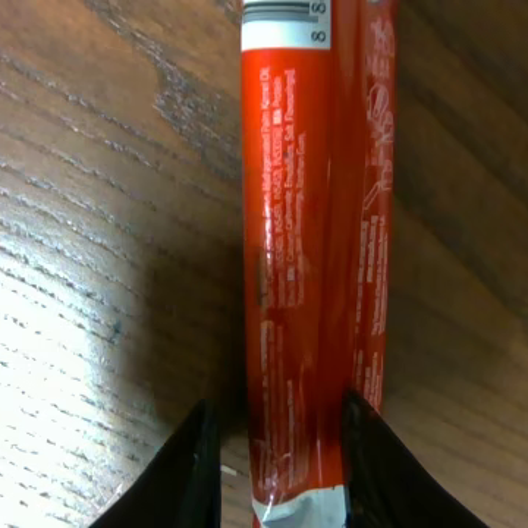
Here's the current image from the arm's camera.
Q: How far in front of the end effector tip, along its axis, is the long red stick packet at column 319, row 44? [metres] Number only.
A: 0.013
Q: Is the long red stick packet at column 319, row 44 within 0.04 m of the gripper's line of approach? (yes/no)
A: no
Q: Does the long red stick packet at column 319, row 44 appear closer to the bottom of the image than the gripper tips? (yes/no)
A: no
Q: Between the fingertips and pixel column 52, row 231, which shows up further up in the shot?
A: pixel column 52, row 231
